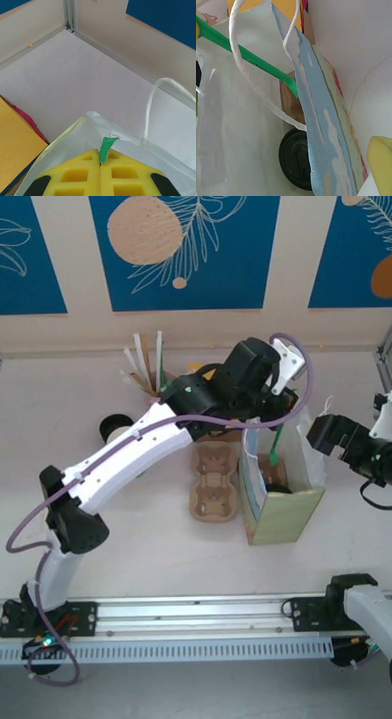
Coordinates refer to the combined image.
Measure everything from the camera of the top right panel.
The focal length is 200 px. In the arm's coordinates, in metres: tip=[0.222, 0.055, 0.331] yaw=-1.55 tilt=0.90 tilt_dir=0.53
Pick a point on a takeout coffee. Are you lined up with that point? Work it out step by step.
Takeout coffee: pixel (294, 158)
Where the gripper would land if lowered straight down: (311, 142)
Error right in the picture ≈ -0.078 m
Error up in the picture ≈ -0.028 m
Picture right, in the arm's axes = (cos(yaw), sin(yaw)) = (cos(-1.55), sin(-1.55)) = (0.021, -1.000)
Picture up, in the arm's axes = (-sin(yaw), cos(yaw)) = (1.000, 0.021)
Move = error right * picture right + error up * picture up = -0.078 * (0.021, -1.000) + (-0.028) * (1.000, 0.021) = (-0.030, 0.077) m
New position = tip + move = (0.222, 0.055) + (-0.030, 0.077) = (0.192, 0.132) m
Length of the move = sqrt((-0.030)^2 + 0.077^2) = 0.083 m
Lined up (within 0.02 m)? 0.083 >= 0.02, so no
